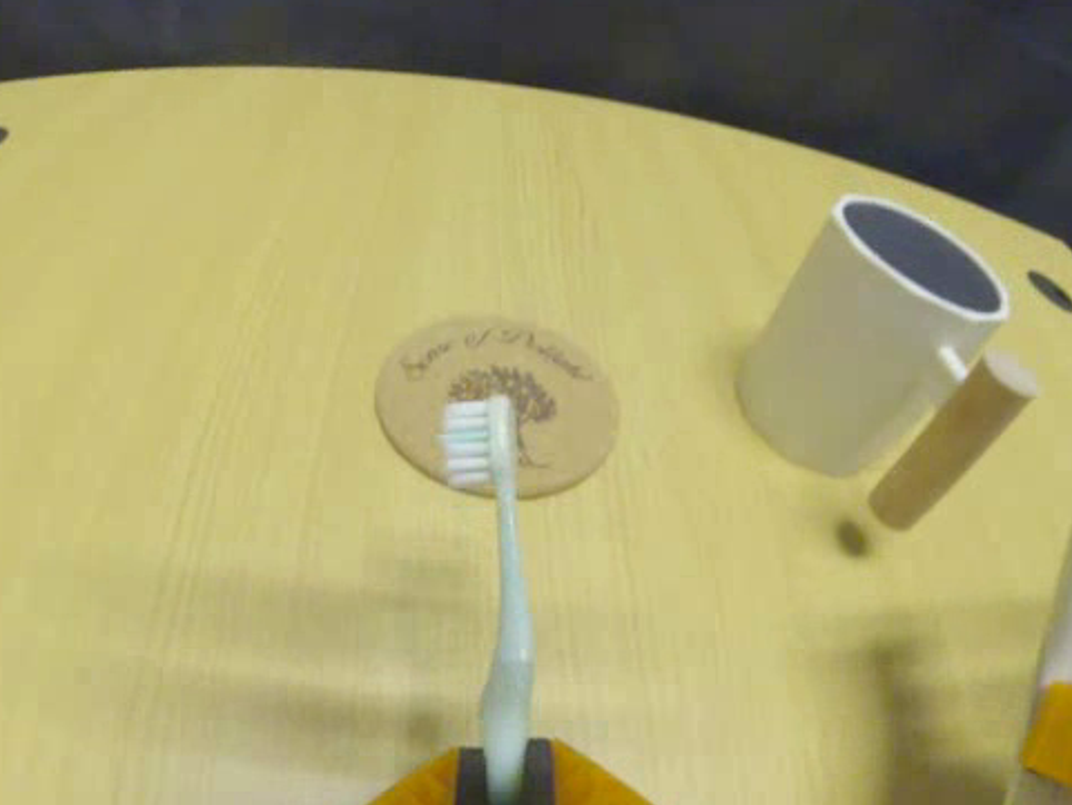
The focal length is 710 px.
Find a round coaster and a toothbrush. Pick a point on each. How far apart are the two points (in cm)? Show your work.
Round coaster: at (466, 360), depth ≈ 28.7 cm
Toothbrush: at (507, 690), depth ≈ 14.2 cm
Offset in the image plane ≈ 10.4 cm
Depth offset = 28.7 − 14.2 = 14.5 cm
Distance = √(offset in the image plane² + depth offset²) = √(10.4² + 14.5²) = 17.8 cm
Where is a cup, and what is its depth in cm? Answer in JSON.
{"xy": [892, 304], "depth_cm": 22.1}
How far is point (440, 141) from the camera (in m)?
0.407
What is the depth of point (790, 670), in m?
0.225
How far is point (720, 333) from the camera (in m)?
0.331
